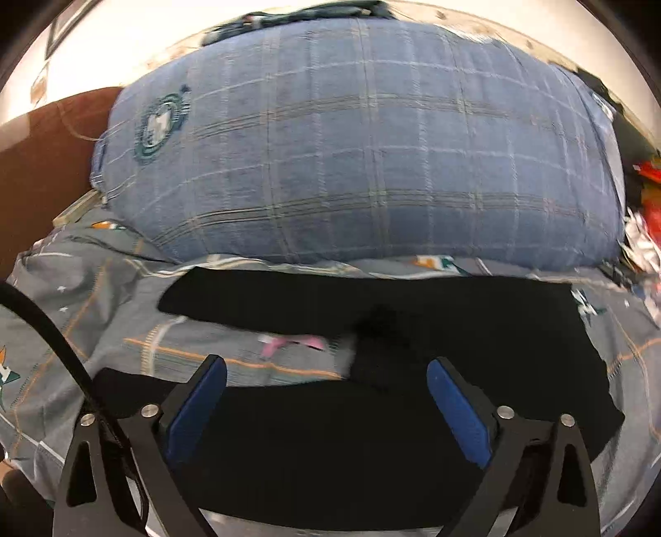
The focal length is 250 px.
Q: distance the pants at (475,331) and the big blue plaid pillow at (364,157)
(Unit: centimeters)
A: 27.1 cm
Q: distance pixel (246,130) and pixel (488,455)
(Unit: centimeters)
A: 43.9 cm
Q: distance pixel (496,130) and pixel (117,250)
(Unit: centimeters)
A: 69.2 cm
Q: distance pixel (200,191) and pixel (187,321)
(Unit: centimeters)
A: 22.4 cm
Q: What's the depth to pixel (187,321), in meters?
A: 0.281 m
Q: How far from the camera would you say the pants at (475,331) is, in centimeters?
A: 19.7 cm
